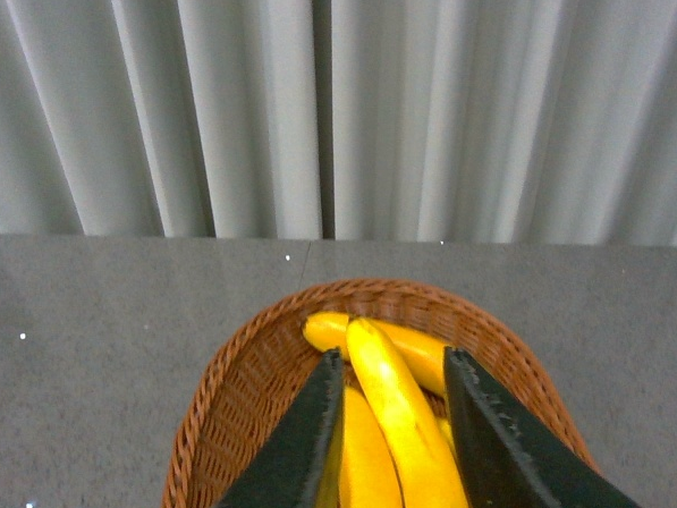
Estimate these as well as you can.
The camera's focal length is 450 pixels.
Compared to the spot at pixel (189, 418), how much farther from the lens is the spot at pixel (434, 25)?
Roughly 21.3 cm
Which object has the greater depth, the spot at pixel (79, 488) or the spot at pixel (288, 354)?
The spot at pixel (288, 354)
Report the depth value at the spot at pixel (673, 400).
Roughly 39.4 cm
At what distance from the camera does the spot at pixel (162, 31) appear?
Roughly 54.2 cm
What depth would a depth sensor at the camera report for the spot at pixel (656, 322)?
Roughly 49.0 cm
Can you measure the spot at pixel (434, 25) to the spot at pixel (288, 354)?
Roughly 40.2 cm
